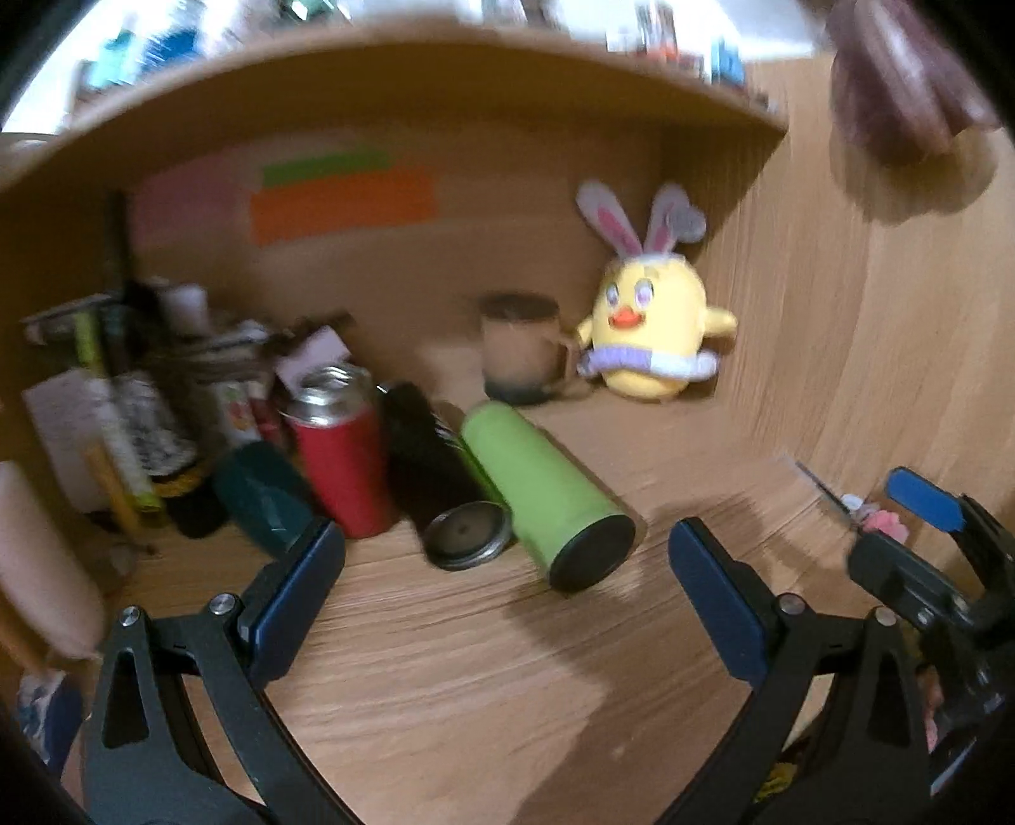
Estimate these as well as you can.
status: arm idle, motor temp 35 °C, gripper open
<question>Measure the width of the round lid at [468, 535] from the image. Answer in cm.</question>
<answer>About 6.4 centimeters across.</answer>
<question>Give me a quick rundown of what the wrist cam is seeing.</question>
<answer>The gripper is open over a wood-grain surface with a curved shelf above it. A row of cups and bottles, including red, black and green ones, sits ahead, with a mug and a yellow plush toy with bunny ears behind them. The left side is cluttered with assorted items, and part of another black gripper-like device shows on the right.</answer>
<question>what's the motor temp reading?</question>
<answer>The motor temp is 35 °C.</answer>
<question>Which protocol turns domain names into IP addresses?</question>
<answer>DNS</answer>
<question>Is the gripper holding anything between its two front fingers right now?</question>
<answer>No, the space between the fingers is empty.</answer>
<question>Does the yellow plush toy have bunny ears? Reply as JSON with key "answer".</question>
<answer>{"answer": "yes"}</answer>
